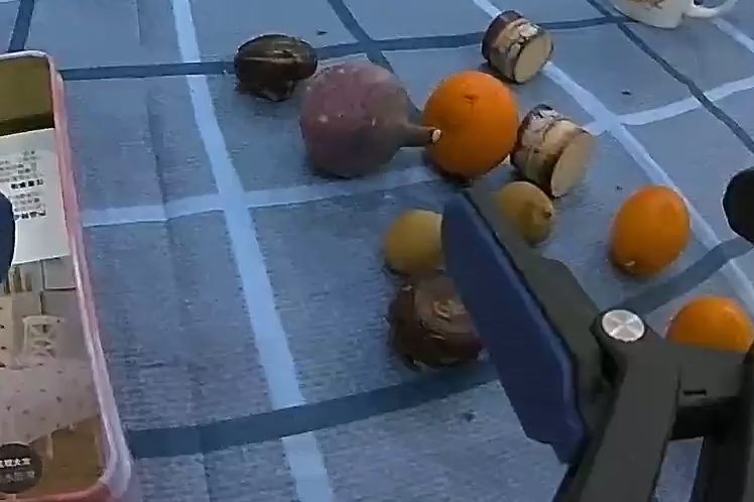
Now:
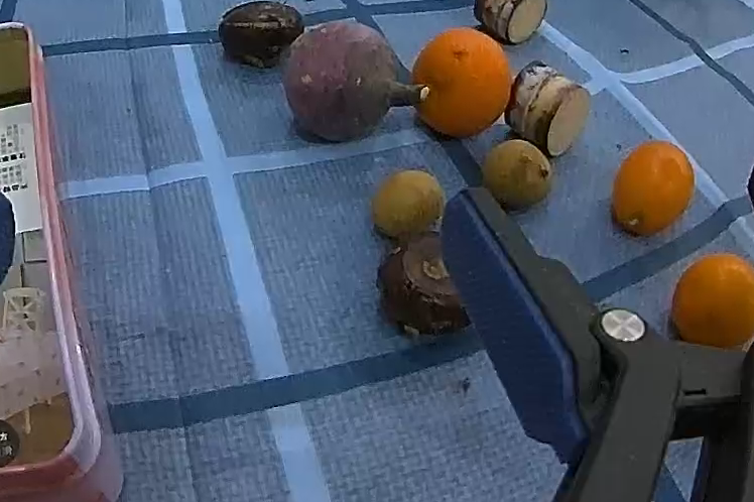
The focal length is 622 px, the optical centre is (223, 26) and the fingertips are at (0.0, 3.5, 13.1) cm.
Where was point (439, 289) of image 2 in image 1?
[448, 327]
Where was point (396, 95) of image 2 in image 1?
[409, 136]
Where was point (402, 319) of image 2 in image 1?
[412, 353]
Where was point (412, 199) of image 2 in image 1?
[423, 238]
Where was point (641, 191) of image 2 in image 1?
[639, 233]
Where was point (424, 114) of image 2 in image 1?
[434, 154]
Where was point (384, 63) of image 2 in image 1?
[399, 105]
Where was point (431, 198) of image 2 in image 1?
[441, 238]
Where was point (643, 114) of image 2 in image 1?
[643, 157]
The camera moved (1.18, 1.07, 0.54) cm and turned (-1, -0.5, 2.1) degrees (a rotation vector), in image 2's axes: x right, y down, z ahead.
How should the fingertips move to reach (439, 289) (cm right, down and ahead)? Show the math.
Match in image 1: (448, 327)
Lens distortion: too large to triangulate
Depth by eye ≈ 17.1 cm
Right of the camera ≈ 6.7 cm
Down from the camera ≈ 8.1 cm
From the fingertips = (right, down, depth) − fingertips = (6.7, 8.1, 17.1) − (0.0, 3.5, 13.1) = (6.7, 4.6, 4.0) cm
If I closed now, would that point be between the fingertips? no
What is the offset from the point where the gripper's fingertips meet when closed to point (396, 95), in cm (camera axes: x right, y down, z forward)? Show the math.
Match in image 1: (409, 136)
Lens distortion: too large to triangulate
Depth by eye ≈ 24.7 cm
Right of the camera ≈ 7.1 cm
Down from the camera ≈ 2.8 cm
From the fingertips = (right, down, depth) − fingertips = (7.1, 2.8, 24.7) − (0.0, 3.5, 13.1) = (7.1, -0.7, 11.6) cm
If I closed now, would that point be between the fingertips? no
